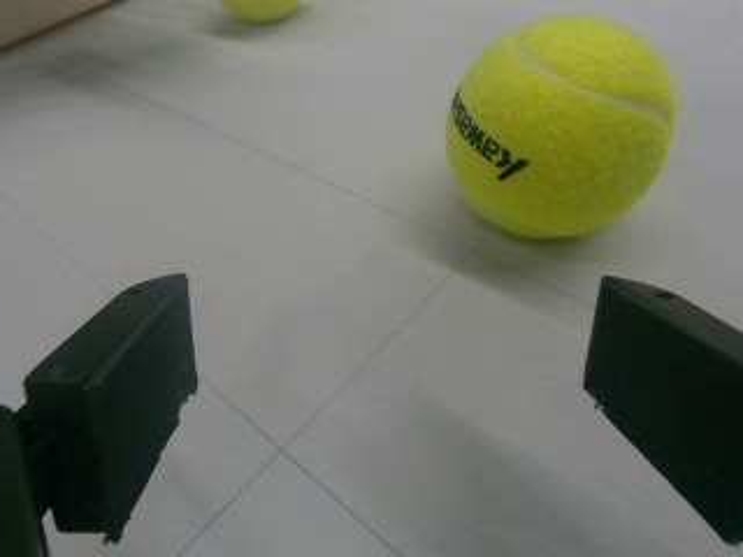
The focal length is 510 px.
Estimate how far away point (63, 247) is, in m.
0.203
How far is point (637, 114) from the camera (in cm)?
13.3
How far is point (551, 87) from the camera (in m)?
0.133
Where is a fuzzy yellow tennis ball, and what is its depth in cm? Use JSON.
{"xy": [560, 121], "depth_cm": 13.3}
